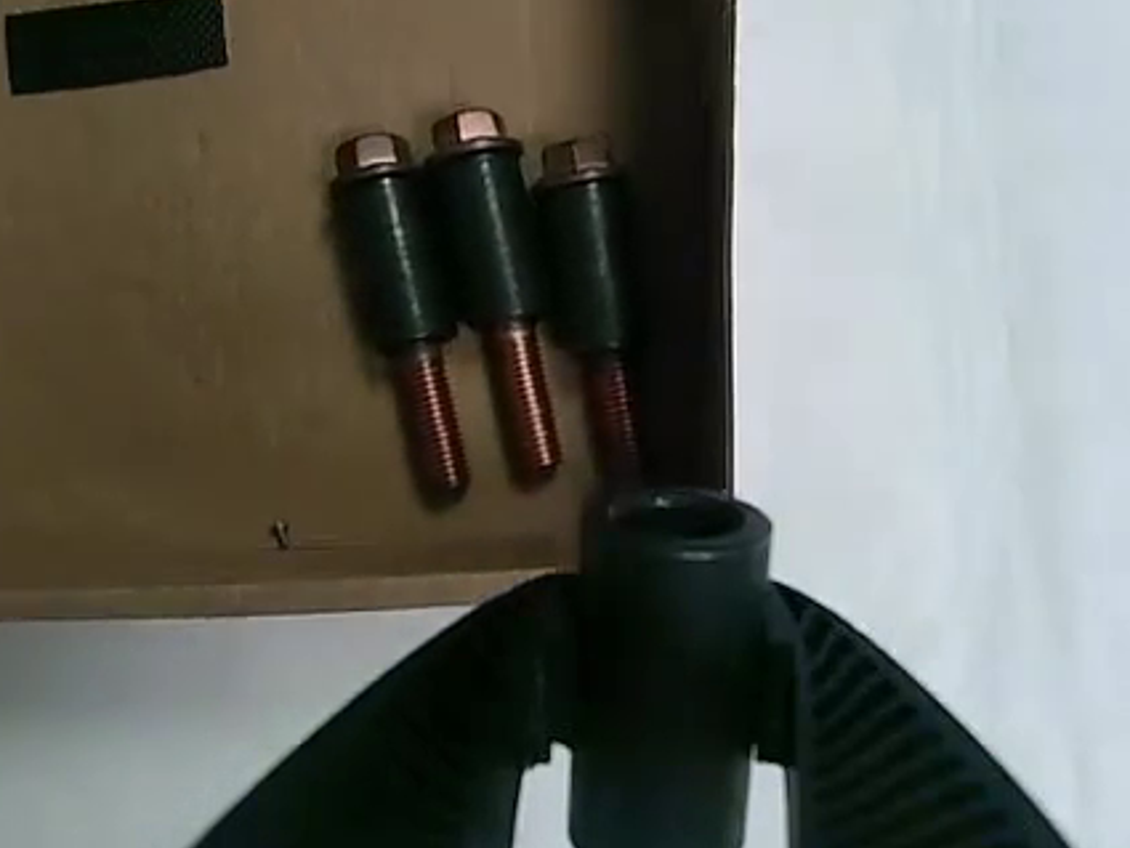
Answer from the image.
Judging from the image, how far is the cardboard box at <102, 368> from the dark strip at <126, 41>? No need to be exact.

70 mm

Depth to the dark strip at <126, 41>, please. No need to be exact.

259 mm

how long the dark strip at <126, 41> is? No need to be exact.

48 mm

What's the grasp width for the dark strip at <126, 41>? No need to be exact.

17 mm

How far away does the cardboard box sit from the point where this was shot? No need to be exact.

258 mm

